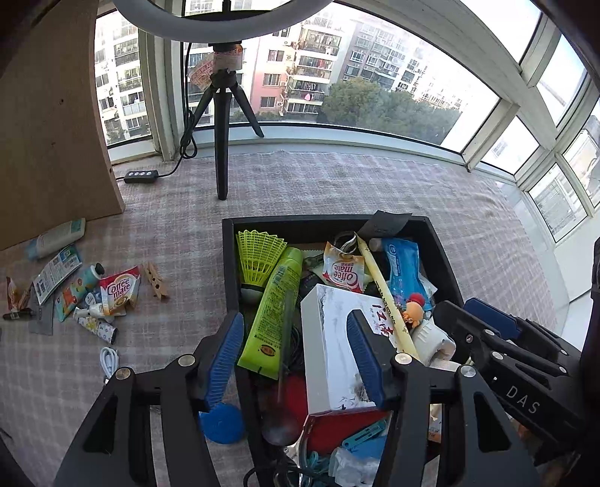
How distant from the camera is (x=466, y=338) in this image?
3.97 inches

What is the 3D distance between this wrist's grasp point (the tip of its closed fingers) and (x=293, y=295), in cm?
11.6

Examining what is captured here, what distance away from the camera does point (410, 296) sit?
0.254 m

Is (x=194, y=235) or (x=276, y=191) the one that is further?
(x=276, y=191)

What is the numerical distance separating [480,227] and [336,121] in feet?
1.474

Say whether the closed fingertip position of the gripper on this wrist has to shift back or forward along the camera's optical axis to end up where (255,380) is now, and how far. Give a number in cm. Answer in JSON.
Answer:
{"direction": "forward", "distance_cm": 6.5}

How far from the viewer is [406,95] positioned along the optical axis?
1.308 ft

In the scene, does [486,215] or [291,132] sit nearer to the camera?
[291,132]

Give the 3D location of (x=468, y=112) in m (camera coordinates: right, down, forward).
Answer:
(0.514, -0.419, 0.438)

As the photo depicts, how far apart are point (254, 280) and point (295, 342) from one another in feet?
0.268

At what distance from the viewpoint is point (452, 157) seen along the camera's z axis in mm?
575

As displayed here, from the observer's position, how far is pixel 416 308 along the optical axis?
9.23 inches

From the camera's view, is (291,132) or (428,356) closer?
(428,356)

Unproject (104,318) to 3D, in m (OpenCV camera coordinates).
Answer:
(-0.232, 0.079, 0.198)

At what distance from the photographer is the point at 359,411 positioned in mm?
161

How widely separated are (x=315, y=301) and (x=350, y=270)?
84 mm

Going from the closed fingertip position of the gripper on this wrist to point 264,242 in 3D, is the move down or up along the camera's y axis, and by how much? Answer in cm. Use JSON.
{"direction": "up", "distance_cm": 4.7}

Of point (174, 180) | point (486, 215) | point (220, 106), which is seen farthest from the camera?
point (486, 215)

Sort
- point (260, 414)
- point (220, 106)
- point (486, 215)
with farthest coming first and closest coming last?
1. point (486, 215)
2. point (220, 106)
3. point (260, 414)

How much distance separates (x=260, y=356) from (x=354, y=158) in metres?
0.417

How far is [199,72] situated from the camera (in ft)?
0.643

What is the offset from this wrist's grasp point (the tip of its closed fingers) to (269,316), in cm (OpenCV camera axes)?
(-2.7, 2.8, 9.1)

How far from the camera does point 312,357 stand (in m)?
0.183

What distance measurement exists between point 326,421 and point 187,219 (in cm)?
30.6

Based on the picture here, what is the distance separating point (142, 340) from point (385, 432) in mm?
295

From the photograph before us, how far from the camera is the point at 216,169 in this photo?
0.974 ft

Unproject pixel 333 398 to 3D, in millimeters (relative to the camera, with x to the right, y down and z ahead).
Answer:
(28, 107, 144)
